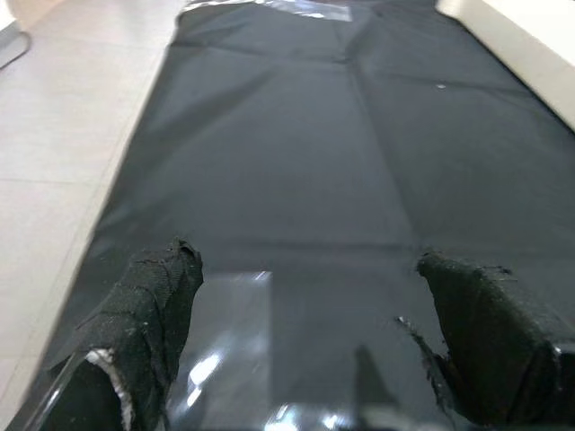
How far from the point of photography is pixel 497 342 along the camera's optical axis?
72 millimetres

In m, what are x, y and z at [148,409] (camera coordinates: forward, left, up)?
(0.070, 0.027, -0.037)

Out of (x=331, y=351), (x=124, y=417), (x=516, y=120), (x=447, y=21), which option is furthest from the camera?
(x=447, y=21)

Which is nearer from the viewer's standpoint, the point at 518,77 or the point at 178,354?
the point at 178,354

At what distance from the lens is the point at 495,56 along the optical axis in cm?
43.2

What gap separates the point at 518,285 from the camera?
74 millimetres

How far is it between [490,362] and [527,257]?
0.167m

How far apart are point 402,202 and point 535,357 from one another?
0.578 feet

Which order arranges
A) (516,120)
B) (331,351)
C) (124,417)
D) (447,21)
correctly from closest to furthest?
(124,417) → (331,351) → (516,120) → (447,21)

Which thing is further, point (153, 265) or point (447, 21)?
point (447, 21)

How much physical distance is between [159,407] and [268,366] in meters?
0.074

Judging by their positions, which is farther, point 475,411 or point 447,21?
point 447,21

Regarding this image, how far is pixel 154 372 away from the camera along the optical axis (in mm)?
70

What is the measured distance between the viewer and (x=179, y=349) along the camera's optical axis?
84 mm

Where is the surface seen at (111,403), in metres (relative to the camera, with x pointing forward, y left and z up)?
(0.060, 0.029, -0.031)

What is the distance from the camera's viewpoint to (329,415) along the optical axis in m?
0.133

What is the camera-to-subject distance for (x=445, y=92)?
346 mm

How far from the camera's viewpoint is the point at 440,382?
0.088 meters

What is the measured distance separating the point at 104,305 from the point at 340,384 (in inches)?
4.05

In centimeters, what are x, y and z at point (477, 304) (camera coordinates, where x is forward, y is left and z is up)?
(7.8, -4.0, -1.9)

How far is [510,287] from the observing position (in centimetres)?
7.4

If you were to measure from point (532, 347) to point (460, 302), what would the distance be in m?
0.022

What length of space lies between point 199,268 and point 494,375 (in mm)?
75
